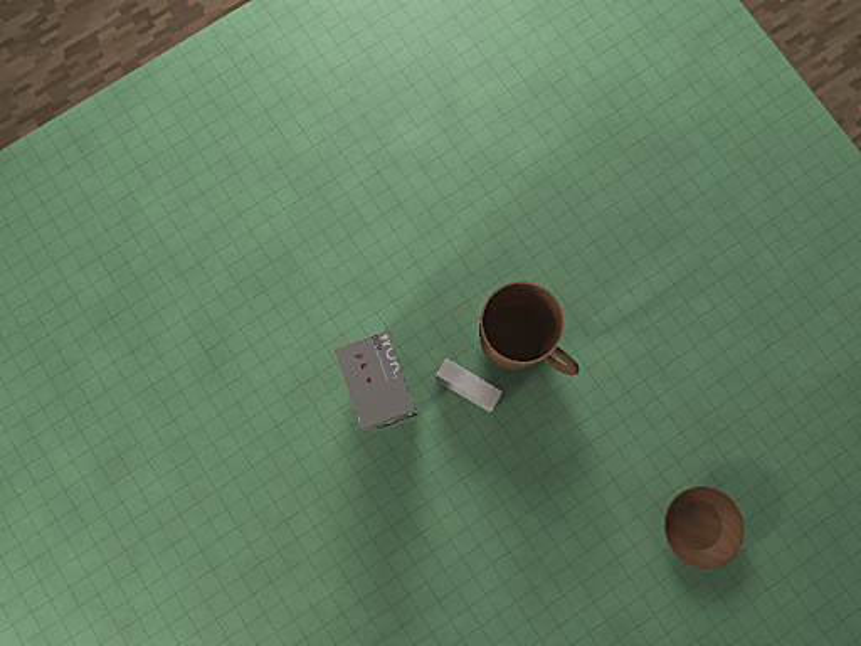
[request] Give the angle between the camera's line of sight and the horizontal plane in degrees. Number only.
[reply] 80
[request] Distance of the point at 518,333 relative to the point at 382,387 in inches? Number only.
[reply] 9.0
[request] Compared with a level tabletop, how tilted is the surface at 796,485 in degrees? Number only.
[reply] 0
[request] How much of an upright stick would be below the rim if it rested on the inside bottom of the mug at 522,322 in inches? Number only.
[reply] 4.2
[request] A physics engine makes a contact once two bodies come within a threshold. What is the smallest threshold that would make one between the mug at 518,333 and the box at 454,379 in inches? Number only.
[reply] 1.0
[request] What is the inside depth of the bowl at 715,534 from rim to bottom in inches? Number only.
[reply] 0.8
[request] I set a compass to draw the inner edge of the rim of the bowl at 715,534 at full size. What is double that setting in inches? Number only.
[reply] 3.3
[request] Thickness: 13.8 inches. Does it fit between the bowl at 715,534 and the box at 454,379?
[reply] No.
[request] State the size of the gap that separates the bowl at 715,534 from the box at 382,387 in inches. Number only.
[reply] 11.6
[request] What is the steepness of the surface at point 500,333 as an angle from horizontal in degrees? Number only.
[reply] 0
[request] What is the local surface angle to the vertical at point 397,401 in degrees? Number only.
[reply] 90
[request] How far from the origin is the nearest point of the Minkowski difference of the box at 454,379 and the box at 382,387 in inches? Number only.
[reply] 1.3
